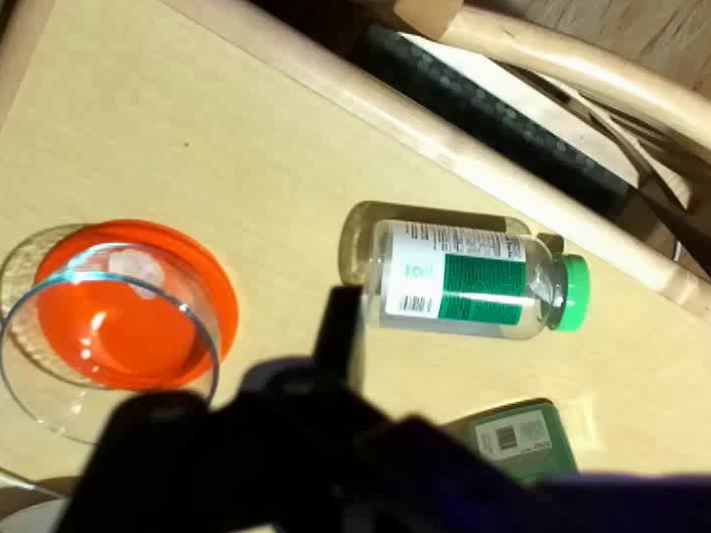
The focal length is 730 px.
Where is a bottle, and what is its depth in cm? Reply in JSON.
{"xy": [463, 280], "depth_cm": 50.5}
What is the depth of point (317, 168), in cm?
54.7
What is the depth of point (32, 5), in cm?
47.9
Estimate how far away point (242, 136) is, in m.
0.531
